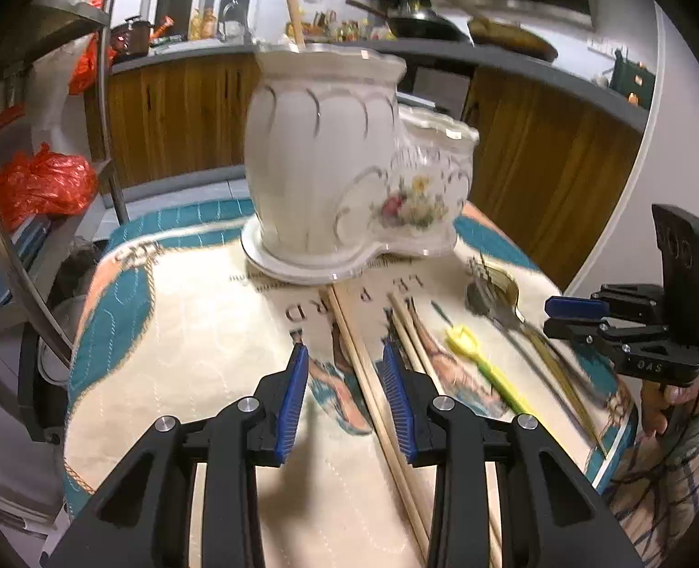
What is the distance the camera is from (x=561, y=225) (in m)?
0.423

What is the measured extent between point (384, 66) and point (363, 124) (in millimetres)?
33

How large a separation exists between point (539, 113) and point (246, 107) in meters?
1.332

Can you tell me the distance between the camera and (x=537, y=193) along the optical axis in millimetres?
457

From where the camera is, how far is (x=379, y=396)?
0.142 metres

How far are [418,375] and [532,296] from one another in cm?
20.7

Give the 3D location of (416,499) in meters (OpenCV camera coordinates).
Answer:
(0.033, 0.103, 0.102)

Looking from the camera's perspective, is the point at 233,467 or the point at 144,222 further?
the point at 144,222

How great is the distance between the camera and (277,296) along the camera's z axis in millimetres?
185

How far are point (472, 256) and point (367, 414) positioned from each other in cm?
19.6

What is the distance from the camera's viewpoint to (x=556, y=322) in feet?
0.540

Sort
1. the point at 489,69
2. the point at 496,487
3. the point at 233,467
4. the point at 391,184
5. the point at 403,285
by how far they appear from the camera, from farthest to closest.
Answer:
the point at 489,69 → the point at 403,285 → the point at 391,184 → the point at 496,487 → the point at 233,467

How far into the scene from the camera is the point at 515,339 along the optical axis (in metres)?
0.188

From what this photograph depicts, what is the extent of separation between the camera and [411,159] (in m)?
0.160

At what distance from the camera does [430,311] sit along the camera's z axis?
199 millimetres

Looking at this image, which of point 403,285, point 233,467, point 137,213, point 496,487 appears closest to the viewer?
point 233,467

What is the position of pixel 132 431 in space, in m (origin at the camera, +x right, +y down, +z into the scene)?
(-0.110, 0.075, 0.096)

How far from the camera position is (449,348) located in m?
0.175

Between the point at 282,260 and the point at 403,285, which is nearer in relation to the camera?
the point at 282,260

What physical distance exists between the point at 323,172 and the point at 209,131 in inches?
57.14

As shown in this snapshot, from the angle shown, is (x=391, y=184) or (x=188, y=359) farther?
(x=391, y=184)

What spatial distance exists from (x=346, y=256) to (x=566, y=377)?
7.84 inches

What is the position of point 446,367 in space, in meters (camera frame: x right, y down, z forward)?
(0.060, 0.052, 0.163)
